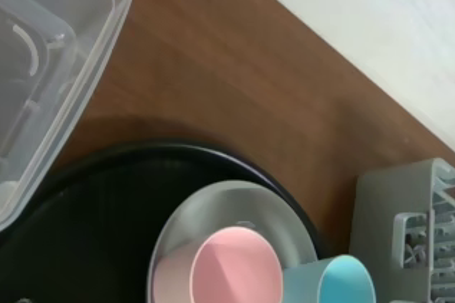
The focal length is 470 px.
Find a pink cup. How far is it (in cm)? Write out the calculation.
Pixel: (217, 286)
Edges: (164, 258), (280, 301)
Span in the image = √((280 - 164)² + (301 - 258)²) = 124 px
Actual span ≈ 9.5 cm
Depth = focal length · actual span / span in the image = 470 · 9.5 / 124 = 36.0 cm
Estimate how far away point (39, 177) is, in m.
0.241
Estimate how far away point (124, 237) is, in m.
0.367
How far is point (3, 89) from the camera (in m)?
0.329
